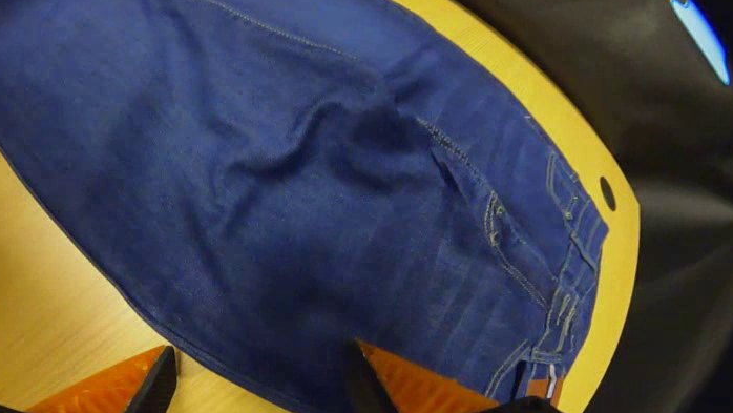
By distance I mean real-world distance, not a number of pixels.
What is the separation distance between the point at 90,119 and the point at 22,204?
2.74 inches

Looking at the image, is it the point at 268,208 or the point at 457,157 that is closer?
the point at 268,208

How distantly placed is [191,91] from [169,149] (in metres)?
0.045

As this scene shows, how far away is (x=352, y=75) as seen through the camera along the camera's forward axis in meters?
0.197

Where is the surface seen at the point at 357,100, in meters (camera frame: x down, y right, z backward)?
(-0.070, -0.002, -0.190)

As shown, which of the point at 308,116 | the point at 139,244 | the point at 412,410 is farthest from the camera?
the point at 308,116

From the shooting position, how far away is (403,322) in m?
0.166

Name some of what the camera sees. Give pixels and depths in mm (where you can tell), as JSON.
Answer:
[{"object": "waist", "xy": [569, 268]}, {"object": "jeans", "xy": [259, 141], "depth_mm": 167}, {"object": "black cloth wall", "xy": [639, 36]}]

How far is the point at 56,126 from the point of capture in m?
0.124

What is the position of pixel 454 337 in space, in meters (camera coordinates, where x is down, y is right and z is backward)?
(0.080, 0.054, -0.171)

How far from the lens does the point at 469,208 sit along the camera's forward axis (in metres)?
0.206

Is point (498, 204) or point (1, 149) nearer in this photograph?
point (1, 149)

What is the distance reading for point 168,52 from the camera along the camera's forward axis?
166mm

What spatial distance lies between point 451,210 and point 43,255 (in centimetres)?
23.0

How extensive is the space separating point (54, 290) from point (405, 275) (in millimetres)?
184

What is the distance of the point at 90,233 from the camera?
0.121m

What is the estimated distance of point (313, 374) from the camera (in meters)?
0.143

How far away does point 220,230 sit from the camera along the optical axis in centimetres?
14.7
